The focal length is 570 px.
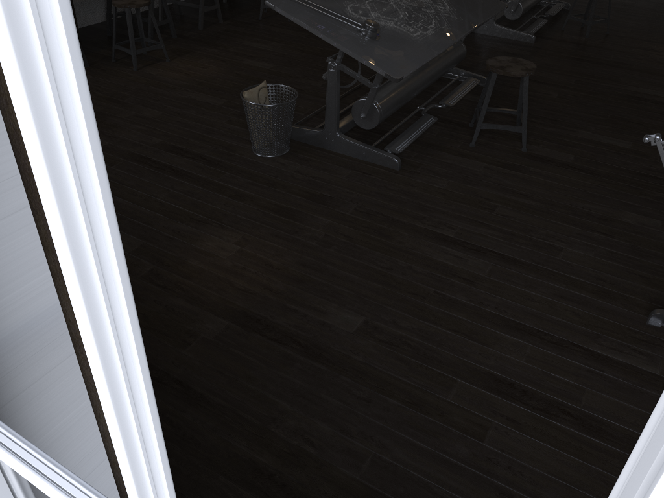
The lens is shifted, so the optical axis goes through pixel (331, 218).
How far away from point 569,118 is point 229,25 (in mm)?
3623

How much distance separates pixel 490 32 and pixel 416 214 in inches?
147

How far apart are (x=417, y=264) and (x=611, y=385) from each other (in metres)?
0.96

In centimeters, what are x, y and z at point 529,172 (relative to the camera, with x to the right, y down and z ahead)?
(122, -29, 355)

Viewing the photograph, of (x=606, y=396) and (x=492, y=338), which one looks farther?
(x=492, y=338)

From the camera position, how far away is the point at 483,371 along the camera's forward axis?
7.20 feet

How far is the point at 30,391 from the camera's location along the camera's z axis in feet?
2.55

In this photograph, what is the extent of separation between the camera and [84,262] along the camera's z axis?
0.29 m

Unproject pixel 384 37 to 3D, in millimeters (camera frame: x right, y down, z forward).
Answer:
(312, -1068, 3386)

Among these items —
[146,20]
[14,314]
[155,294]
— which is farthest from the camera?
[146,20]

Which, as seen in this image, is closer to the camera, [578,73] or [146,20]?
[578,73]

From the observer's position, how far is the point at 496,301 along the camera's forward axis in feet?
8.32

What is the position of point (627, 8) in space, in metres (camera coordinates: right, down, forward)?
(3.73, -2.66, 7.25)

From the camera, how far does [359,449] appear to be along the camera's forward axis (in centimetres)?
190

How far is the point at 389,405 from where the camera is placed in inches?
80.7

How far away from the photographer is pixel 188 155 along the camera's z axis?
360cm

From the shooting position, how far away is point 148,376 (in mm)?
355

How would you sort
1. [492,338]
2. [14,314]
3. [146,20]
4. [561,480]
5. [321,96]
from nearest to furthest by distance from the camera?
[14,314], [561,480], [492,338], [321,96], [146,20]

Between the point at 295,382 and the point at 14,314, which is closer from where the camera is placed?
the point at 14,314

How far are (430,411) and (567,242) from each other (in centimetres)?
135

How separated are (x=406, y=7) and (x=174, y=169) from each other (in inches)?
73.4

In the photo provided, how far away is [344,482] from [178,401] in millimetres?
657

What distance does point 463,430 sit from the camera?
1.97 meters
